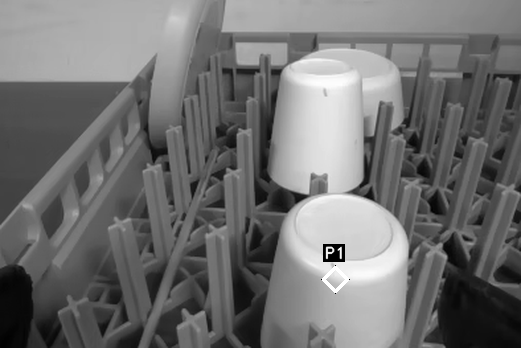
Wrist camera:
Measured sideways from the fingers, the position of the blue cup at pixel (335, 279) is 4.2 cm to the right.
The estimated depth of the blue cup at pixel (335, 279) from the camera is 17.8 cm.
